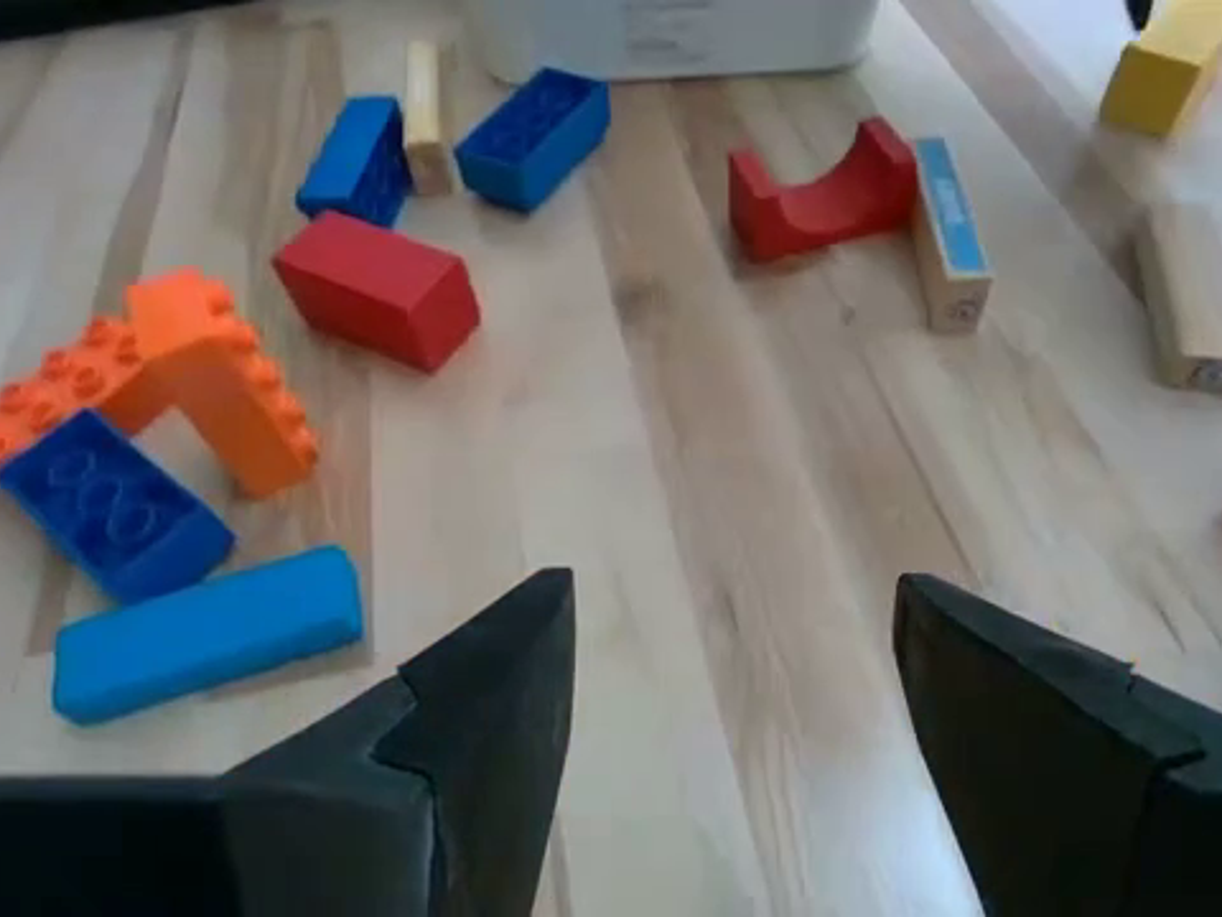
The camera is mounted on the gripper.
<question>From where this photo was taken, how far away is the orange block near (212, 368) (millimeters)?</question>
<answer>It's about 215 mm away.</answer>
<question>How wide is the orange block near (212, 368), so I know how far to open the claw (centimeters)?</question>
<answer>It's about 2.4 cm across.</answer>
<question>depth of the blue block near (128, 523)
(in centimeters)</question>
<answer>It's 23.0 cm away.</answer>
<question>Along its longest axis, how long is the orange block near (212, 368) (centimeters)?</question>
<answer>It's 6.9 cm long.</answer>
